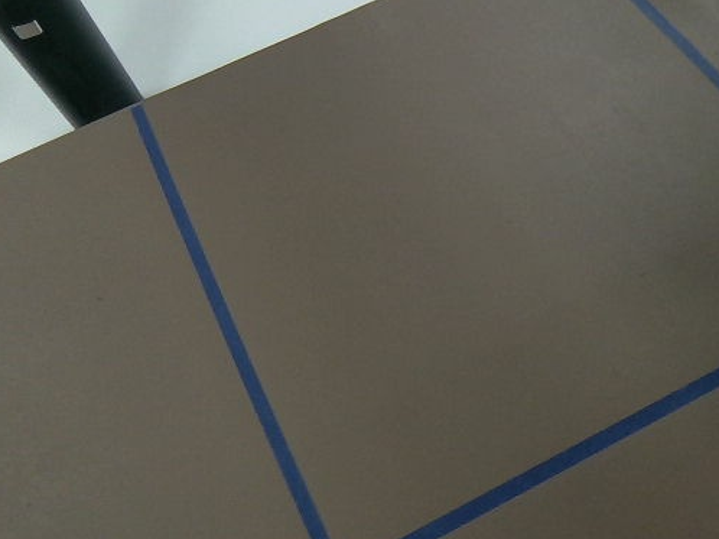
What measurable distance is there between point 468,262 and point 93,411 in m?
0.267

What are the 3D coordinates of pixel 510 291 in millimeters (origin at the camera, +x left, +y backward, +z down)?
(-100, -442, 14)

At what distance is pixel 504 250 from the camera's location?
456 millimetres

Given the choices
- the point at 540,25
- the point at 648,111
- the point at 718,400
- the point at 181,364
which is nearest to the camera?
the point at 718,400

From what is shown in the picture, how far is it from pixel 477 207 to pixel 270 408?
198 mm

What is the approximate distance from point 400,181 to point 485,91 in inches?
4.02

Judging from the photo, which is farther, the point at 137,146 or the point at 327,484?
the point at 137,146

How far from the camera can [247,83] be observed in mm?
557

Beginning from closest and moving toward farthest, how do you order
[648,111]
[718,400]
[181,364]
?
[718,400], [181,364], [648,111]

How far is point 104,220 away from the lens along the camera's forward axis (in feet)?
1.690

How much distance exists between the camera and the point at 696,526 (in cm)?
36.0

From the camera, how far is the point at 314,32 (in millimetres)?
573

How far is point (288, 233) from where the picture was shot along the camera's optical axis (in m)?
0.487

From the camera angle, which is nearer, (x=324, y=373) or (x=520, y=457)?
(x=520, y=457)

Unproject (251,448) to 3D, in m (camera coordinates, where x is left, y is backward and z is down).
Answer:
(0.067, -0.419, 0.112)

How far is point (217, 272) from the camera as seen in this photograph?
1.578 ft

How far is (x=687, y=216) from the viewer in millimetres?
447

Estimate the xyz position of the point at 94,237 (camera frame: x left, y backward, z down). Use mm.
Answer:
(195, -509, -23)

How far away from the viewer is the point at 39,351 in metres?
0.473

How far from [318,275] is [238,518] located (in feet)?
0.543

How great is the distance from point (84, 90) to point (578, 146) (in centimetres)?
41.5

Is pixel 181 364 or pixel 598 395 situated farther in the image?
pixel 181 364

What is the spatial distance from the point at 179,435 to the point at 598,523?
0.260 metres
